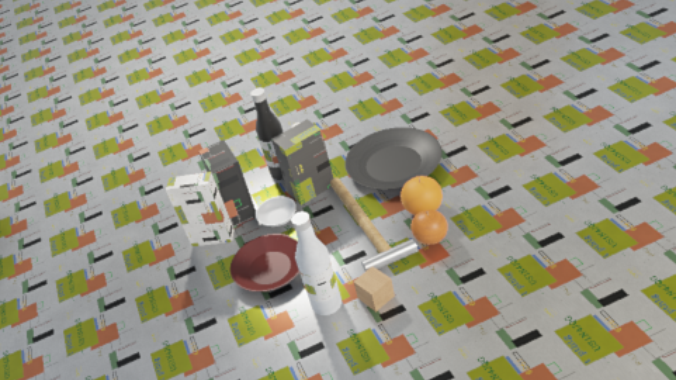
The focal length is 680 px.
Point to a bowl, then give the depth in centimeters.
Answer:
(276,211), 154.6 centimeters

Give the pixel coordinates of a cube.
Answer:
(374, 289)

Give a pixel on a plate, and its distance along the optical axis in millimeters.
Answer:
(392,158), 1610 millimeters

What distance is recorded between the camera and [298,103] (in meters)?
1.866

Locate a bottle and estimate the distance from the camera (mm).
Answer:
(267, 131), 1544 mm

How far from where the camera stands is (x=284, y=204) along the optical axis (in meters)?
1.550

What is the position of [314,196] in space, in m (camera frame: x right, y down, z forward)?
(-0.056, 0.015, 1.562)

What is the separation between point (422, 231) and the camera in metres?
1.354

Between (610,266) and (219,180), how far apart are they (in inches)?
30.29

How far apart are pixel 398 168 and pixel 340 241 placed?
0.244 meters

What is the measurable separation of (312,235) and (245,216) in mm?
376

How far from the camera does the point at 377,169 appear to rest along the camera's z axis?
159.0 cm

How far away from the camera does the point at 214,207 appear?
56.43 inches

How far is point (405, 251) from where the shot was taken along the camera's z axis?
1362mm

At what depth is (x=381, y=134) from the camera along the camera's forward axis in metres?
1.660

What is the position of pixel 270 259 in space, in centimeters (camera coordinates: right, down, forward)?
(-14.3, 14.7, 143.5)

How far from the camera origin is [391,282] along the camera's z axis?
1281 mm

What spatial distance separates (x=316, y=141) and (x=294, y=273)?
300mm
